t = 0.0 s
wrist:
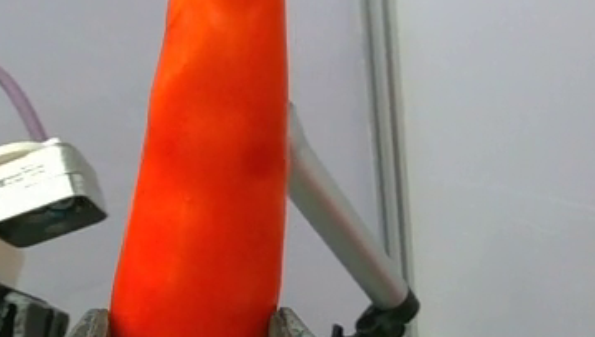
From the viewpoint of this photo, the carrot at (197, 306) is 12.5 cm away.
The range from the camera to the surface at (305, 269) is 90.5 cm.
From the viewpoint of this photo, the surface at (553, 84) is 73.7 cm away.
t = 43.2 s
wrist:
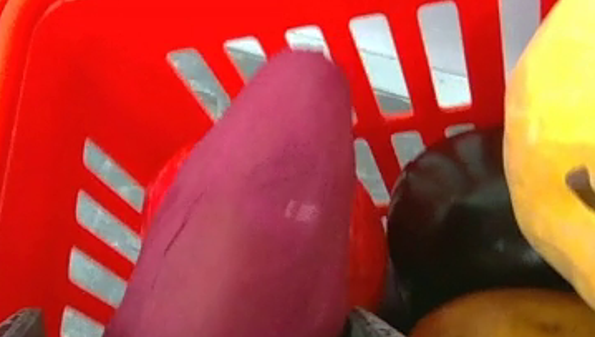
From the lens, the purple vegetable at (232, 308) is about 12.0 cm away.
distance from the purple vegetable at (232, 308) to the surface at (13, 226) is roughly 6.0 cm
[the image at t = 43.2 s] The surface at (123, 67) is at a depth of 18.3 cm.
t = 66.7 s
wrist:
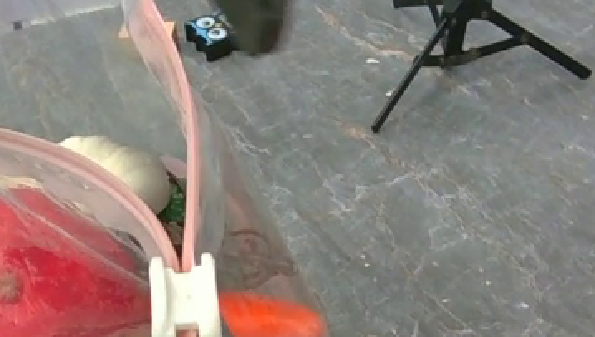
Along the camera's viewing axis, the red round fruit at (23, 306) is 19.7 cm out.
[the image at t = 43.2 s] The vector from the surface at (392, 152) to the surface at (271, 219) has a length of 10.1 cm.
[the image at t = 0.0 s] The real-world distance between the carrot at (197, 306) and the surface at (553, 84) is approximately 67.2 cm.
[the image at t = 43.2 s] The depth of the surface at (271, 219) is 12.3 cm.
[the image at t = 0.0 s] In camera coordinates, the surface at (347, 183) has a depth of 91.5 cm.
